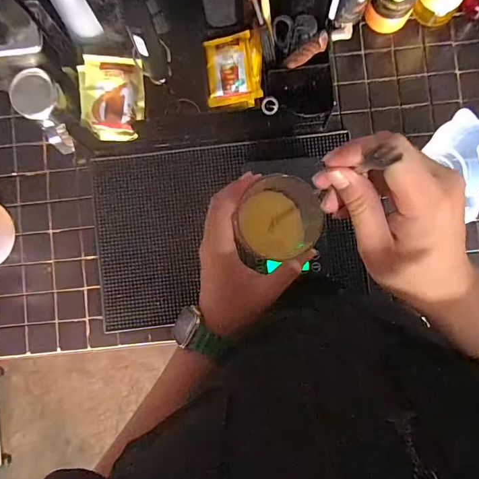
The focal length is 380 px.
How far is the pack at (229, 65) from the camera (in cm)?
54.1
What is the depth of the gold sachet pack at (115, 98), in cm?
58.0
